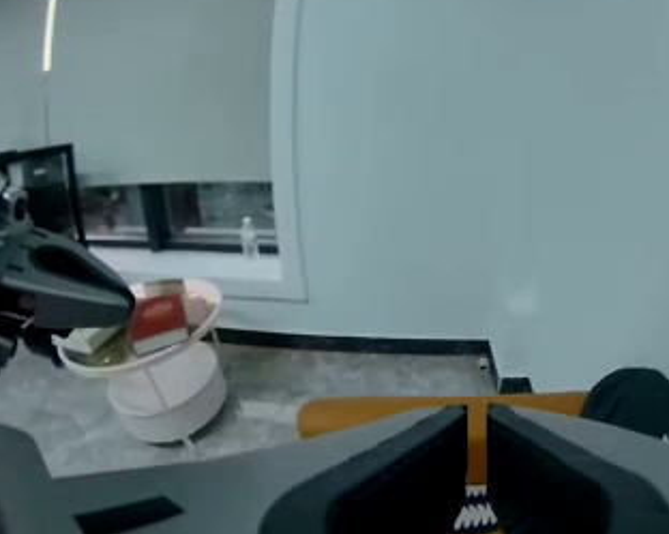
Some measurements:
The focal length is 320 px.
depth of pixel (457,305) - 49.5 in.
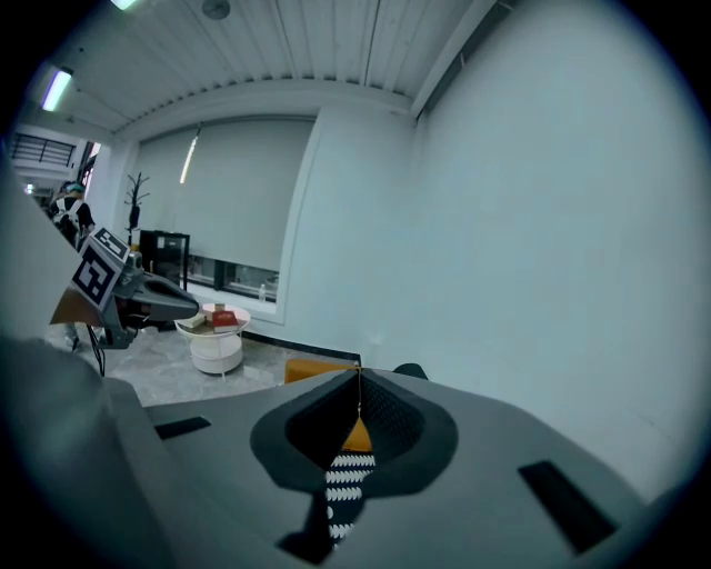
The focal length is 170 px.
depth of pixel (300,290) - 58.2 in.
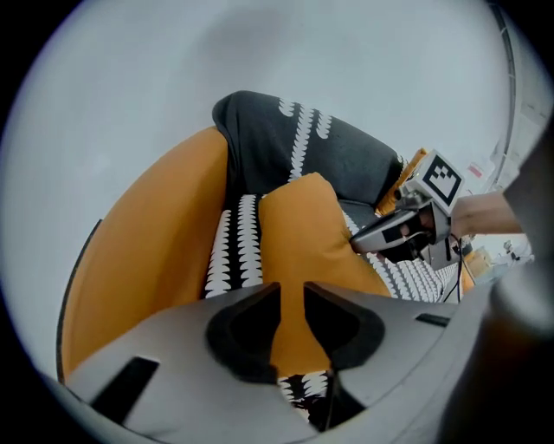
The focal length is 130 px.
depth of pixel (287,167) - 15.4 in.
